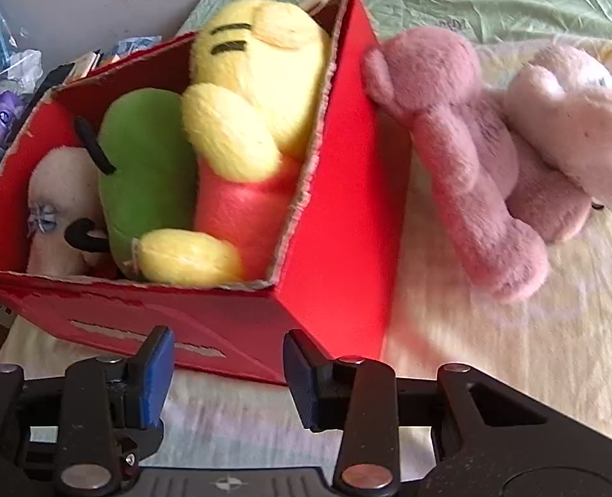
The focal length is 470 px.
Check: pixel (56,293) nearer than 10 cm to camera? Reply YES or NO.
NO
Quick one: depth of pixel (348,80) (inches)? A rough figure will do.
Approx. 8 in
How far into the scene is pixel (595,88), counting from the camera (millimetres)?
Approx. 186 mm
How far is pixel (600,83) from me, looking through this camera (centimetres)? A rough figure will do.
Approx. 21 cm
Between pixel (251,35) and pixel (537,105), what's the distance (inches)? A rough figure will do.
Approx. 6 in
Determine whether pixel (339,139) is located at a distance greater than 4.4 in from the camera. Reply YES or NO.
YES
